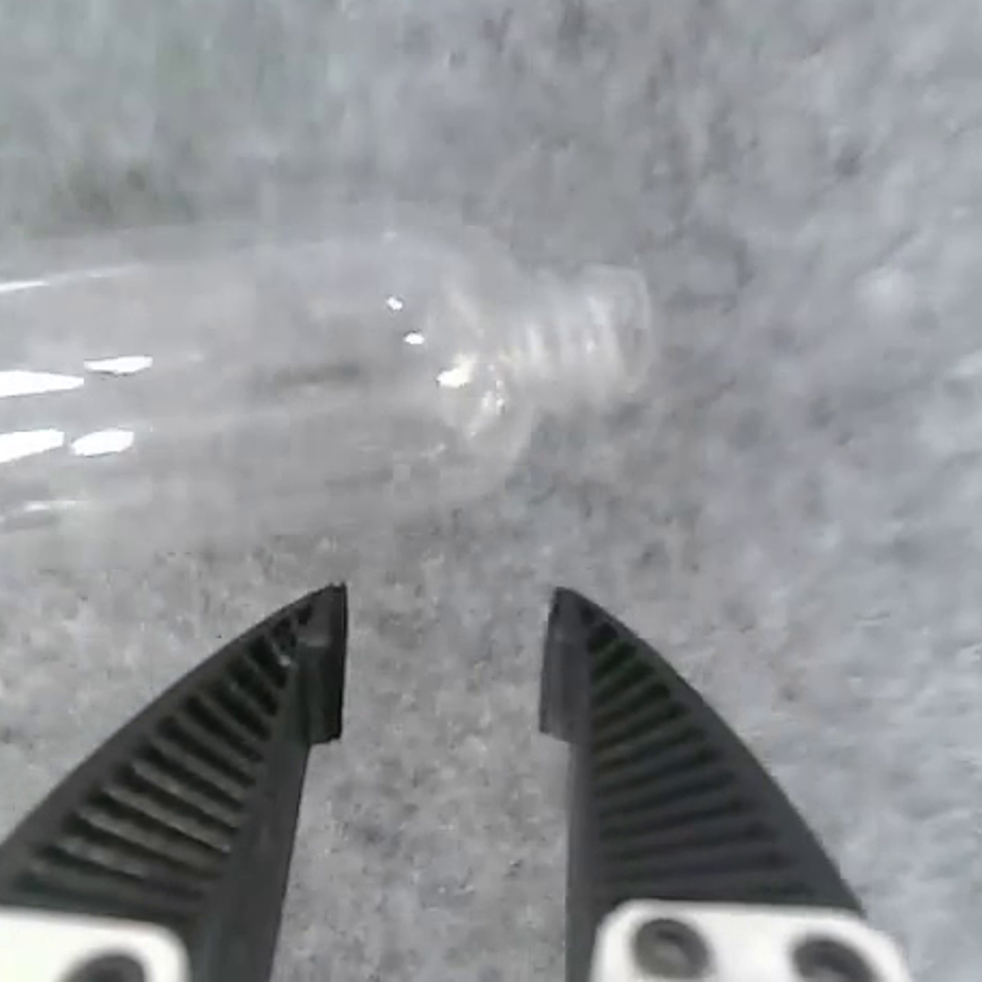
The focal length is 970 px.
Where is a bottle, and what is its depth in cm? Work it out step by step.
Location: (278, 381)
Edge pixels: (184, 230), (201, 539)
Size in the image = sqrt((201 - 184)**2 + (539 - 230)**2) = 309 px
Real size ~ 4.7 cm
Distance from the camera = focal length * real size / size in the image = 970 * 4.7 / 309 = 14.8 cm
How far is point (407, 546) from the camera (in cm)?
15.2
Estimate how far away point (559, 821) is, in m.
0.157
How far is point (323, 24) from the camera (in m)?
0.146
